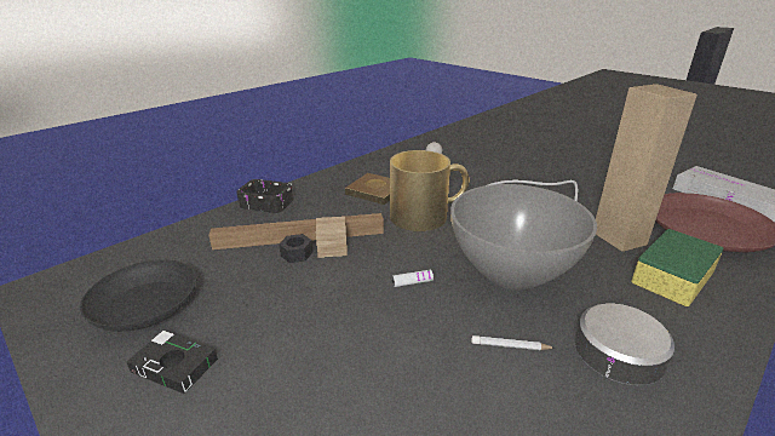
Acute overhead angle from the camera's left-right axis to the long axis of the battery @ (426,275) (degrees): 14°
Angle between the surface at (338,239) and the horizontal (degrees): 90°
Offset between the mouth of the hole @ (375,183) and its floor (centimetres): 0.5cm
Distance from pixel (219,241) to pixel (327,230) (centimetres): 15.8cm
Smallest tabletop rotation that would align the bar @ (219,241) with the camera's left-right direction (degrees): 10°
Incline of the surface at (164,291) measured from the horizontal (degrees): 0°
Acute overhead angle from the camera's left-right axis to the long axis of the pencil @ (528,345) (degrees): 8°
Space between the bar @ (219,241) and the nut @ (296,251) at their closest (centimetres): 1.3cm
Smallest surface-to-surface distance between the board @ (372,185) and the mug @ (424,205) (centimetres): 2.3cm
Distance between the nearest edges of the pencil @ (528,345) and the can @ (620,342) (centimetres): 2.1cm
